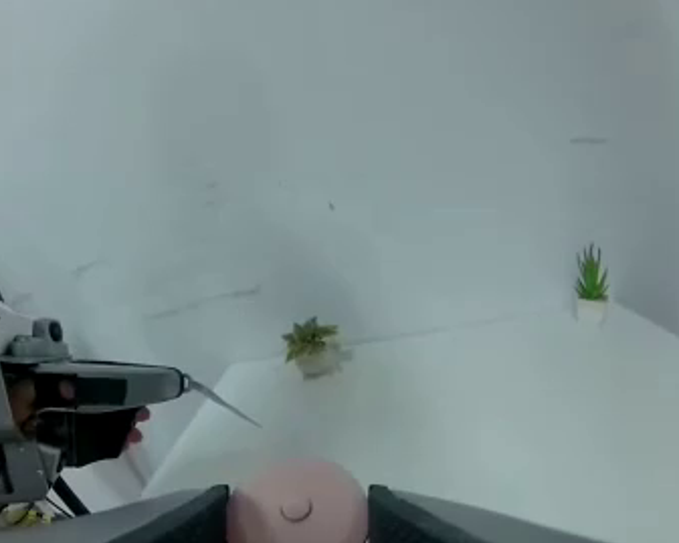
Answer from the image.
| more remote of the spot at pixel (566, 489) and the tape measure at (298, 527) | the spot at pixel (566, 489) |
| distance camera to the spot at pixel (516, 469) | 8.9 inches |
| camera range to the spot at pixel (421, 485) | 9.2 inches |
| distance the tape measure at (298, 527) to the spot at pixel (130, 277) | 24.6 inches |
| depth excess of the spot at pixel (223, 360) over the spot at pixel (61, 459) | 16.9 inches |
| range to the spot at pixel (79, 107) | 19.0 inches |
